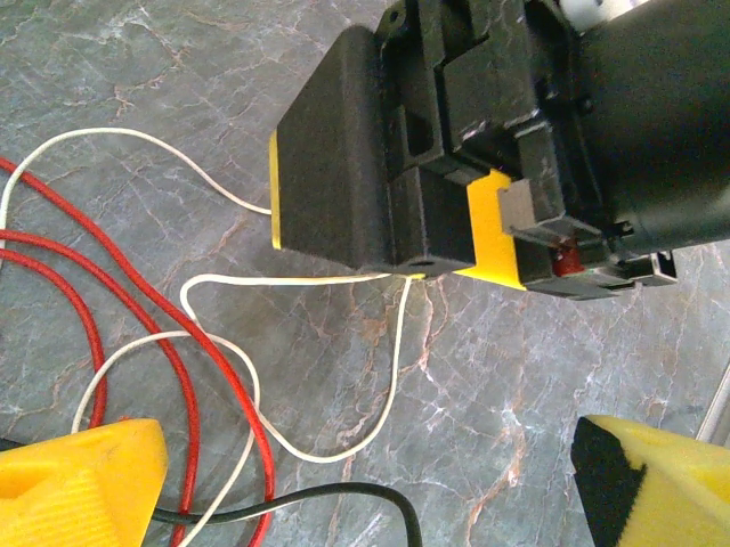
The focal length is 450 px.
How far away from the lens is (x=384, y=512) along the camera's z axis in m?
0.172

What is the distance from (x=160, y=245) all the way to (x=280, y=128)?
73 mm

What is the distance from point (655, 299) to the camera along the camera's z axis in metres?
0.274

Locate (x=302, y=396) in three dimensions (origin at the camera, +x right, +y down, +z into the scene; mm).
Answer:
(-22, 47, 172)

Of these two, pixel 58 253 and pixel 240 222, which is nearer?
pixel 58 253

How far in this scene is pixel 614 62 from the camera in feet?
0.286

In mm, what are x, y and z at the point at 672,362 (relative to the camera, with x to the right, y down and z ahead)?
(186, 53, 264)

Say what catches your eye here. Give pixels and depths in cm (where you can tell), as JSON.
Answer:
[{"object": "table", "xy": [513, 376], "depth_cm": 21.4}, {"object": "red cable", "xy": [193, 433]}]

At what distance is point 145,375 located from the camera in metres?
0.152

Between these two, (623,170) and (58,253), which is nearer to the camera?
(623,170)

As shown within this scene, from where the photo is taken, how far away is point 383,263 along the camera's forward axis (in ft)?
0.311

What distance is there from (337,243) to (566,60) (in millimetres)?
60

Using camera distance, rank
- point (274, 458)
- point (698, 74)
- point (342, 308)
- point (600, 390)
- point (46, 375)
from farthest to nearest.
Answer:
point (600, 390)
point (342, 308)
point (274, 458)
point (46, 375)
point (698, 74)

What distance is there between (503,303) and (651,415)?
0.111 m

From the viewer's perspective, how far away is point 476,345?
0.691 feet

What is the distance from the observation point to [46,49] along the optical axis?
169mm

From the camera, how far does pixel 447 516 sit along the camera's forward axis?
0.181m

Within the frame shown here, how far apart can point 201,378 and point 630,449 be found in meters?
0.133
